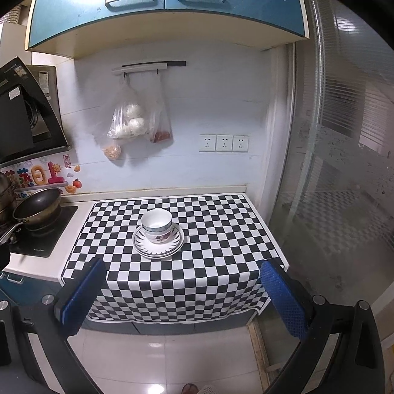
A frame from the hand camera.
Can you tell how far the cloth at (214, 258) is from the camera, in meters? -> 0.687 meters.
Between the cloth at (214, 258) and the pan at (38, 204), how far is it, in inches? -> 40.1 inches.
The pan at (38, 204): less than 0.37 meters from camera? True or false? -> False.
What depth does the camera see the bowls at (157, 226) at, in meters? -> 0.653 meters.
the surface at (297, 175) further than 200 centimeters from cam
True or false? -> False.
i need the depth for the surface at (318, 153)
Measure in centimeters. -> 60.2 centimeters.
